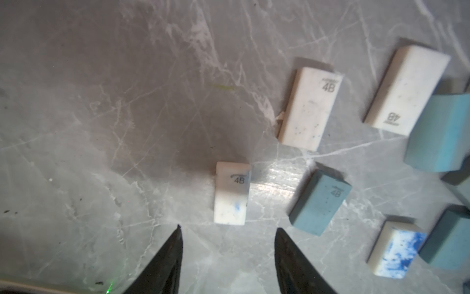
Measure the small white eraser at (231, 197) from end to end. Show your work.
Real size ~ 4.5 cm
Edges: (229, 224), (234, 162)
Size in pixels = sqrt((234 - 229)**2 + (224 - 162)**2) = 62 px
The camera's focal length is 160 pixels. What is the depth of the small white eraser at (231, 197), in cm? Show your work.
Depth = focal length * real size / size in pixels = 160 * 4.5 / 62 = 11.6 cm
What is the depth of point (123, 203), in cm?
13.3
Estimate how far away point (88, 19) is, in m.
0.10
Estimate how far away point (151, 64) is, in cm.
10.4
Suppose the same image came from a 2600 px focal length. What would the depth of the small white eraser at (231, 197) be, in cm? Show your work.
Depth = focal length * real size / size in pixels = 2600 * 4.5 / 62 = 188.7 cm
